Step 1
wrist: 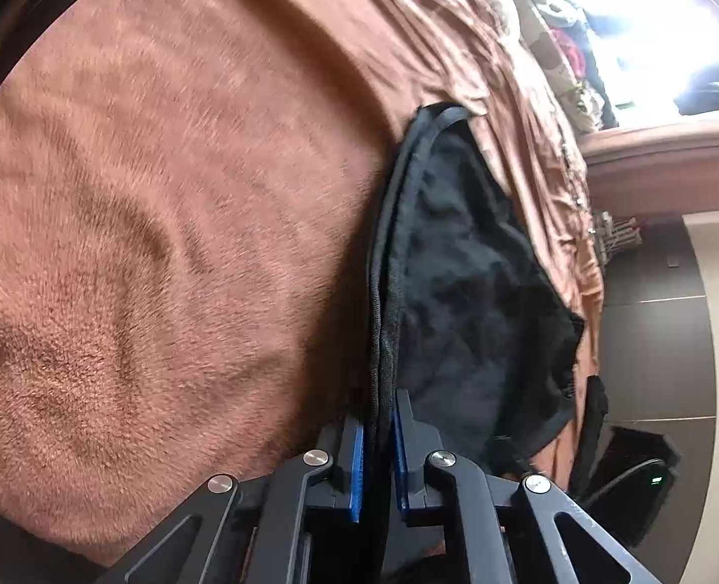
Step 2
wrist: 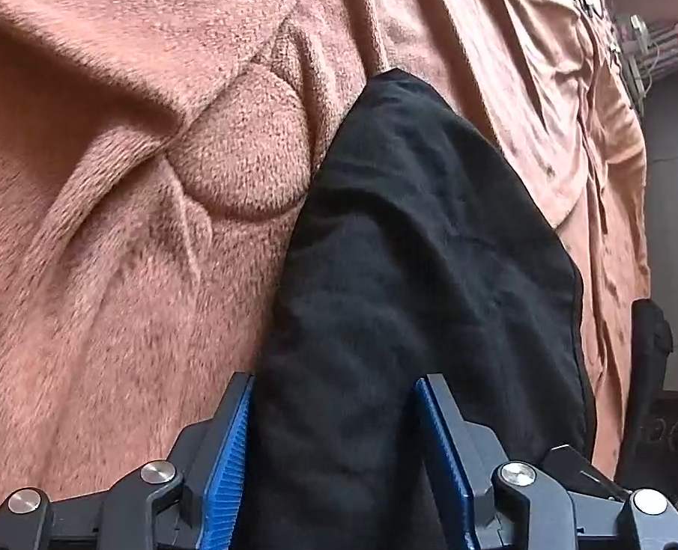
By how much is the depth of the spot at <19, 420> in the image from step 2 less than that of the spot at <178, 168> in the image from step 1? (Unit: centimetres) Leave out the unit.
2.6

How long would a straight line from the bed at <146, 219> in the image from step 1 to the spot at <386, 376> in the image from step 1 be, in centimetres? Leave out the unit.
10.4

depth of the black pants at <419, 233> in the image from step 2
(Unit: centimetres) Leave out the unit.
13.2

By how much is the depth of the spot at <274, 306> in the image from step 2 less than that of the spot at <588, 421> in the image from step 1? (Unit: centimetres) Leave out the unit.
42.3

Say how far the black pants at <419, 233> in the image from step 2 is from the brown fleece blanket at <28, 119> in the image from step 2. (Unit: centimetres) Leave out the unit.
10.7

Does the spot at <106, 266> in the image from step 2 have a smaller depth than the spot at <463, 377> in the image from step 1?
yes

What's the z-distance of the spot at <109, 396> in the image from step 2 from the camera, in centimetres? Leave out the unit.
9.2

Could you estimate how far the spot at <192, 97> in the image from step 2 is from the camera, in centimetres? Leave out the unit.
10.3

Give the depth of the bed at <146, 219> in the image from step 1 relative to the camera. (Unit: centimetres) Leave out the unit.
8.7

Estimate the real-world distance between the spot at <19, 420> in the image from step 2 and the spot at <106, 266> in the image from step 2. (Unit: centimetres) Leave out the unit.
3.9

